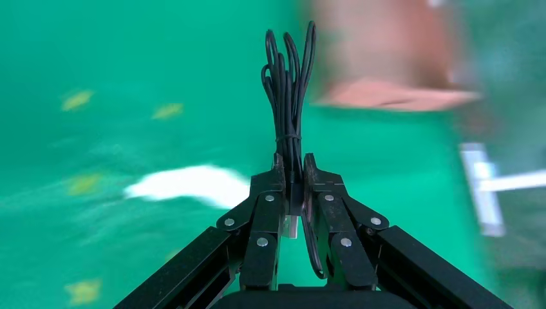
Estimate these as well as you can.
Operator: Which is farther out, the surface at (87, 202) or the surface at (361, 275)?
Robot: the surface at (87, 202)
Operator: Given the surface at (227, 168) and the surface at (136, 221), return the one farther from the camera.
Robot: the surface at (227, 168)
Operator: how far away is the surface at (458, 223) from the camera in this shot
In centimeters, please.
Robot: 36.4 centimetres
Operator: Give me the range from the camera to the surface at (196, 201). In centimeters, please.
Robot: 24.4 centimetres
